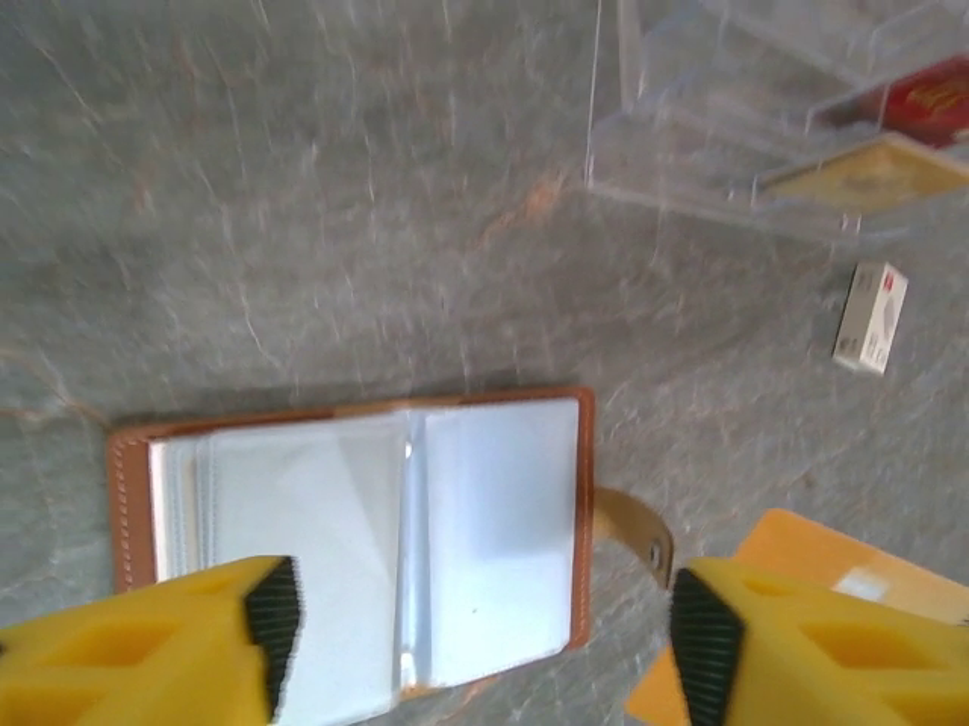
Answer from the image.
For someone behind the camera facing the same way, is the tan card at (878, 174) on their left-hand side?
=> no
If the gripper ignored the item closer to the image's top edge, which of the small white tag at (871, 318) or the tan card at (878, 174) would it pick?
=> the small white tag
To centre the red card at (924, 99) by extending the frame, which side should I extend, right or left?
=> right
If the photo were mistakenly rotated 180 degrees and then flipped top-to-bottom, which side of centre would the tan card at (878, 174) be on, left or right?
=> left
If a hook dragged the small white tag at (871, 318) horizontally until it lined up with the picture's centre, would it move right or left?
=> left
